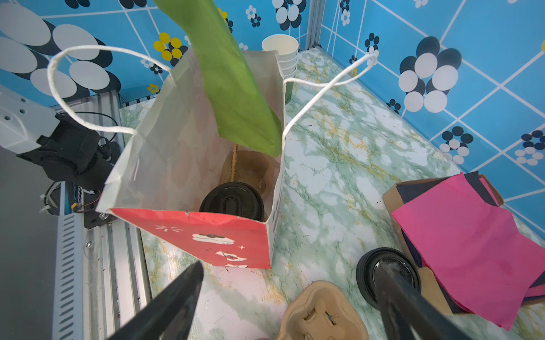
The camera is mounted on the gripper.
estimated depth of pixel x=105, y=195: 0.136 meters.
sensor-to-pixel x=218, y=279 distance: 0.338 meters.
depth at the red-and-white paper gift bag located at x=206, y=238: 0.176 meters.
